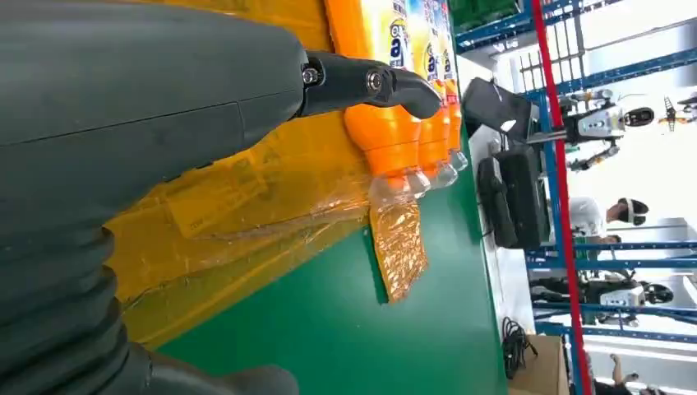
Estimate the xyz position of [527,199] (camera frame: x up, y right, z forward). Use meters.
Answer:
(0.000, 0.440, 0.900)

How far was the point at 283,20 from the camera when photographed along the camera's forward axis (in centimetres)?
30.5

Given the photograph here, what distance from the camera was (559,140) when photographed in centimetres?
237.0

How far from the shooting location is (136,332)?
18.8cm

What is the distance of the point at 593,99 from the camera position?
12.602ft

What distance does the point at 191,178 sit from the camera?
22.0cm

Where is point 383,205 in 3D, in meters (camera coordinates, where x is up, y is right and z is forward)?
(-0.007, 0.033, 0.425)

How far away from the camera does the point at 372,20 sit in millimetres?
332

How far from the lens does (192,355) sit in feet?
0.70

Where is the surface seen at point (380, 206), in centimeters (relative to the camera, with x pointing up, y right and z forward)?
(-0.9, 3.0, 42.1)

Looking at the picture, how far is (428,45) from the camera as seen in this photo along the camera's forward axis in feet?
1.36

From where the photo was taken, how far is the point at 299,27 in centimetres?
32.4
